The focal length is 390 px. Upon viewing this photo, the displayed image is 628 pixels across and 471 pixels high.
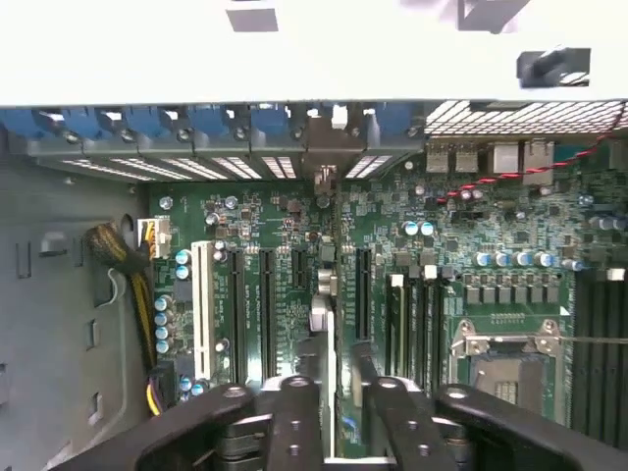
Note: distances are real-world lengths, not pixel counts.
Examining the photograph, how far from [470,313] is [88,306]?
0.224 m

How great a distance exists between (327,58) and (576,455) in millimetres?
103

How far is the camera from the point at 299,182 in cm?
24.8

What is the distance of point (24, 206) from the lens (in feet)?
0.486

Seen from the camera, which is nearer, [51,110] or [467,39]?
[467,39]

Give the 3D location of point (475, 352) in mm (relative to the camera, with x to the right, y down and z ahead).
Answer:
(105, 73, 248)

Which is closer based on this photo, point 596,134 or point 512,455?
point 512,455

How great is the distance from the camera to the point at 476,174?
0.241 m

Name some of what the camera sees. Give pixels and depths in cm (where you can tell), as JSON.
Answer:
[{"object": "processor socket", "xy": [505, 354], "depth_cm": 25.3}, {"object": "case wall", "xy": [285, 144], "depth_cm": 14.0}, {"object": "gpu", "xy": [331, 384]}]

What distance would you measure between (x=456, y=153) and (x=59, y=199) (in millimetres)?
212

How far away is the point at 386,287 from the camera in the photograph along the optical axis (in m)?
0.251

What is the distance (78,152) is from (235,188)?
0.375 feet

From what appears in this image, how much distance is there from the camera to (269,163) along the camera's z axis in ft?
0.565

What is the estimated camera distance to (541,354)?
253 millimetres

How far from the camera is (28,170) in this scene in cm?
15.0

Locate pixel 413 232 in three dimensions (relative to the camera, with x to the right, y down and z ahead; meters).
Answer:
(0.063, -0.005, 0.242)

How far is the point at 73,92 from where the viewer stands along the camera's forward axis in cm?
9.7

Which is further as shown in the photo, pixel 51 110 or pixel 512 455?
pixel 51 110
